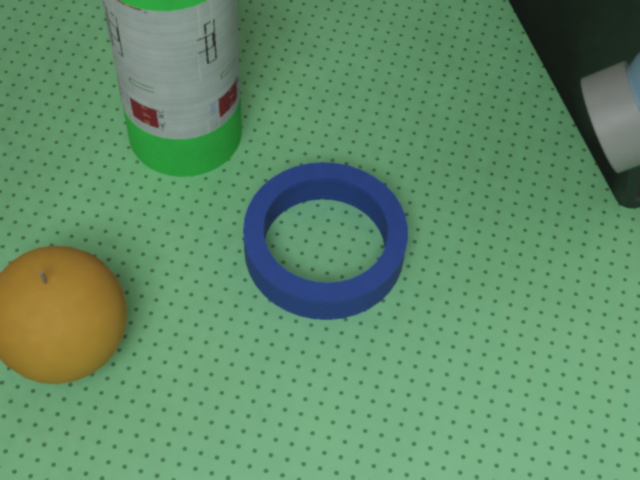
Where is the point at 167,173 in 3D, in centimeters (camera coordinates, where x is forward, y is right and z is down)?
(68.9, -9.9, -4.3)

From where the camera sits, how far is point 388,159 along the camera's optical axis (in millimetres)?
704

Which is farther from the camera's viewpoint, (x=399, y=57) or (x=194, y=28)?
(x=399, y=57)

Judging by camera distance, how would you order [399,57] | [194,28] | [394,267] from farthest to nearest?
[399,57], [394,267], [194,28]

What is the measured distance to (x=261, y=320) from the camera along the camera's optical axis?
63.5 cm

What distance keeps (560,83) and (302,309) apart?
0.818ft

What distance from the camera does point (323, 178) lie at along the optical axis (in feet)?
2.181

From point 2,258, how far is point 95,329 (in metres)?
0.120

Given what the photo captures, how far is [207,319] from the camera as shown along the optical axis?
63.5 centimetres

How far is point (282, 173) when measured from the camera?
26.18 inches

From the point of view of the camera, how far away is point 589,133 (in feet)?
2.293

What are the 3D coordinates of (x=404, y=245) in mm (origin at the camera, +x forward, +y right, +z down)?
(639, 51, 3)

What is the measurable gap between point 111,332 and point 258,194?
135 mm

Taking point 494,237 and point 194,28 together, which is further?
point 494,237

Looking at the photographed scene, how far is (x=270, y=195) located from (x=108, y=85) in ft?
0.519

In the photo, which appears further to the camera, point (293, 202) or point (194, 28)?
point (293, 202)

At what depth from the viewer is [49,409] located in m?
0.600

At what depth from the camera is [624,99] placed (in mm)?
296

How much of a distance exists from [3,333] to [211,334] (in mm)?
124

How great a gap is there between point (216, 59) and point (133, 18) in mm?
59

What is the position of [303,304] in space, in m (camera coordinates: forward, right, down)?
(0.624, -0.010, 0.038)

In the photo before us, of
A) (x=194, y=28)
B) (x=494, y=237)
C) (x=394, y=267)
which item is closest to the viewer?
(x=194, y=28)

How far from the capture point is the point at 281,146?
2.318 feet
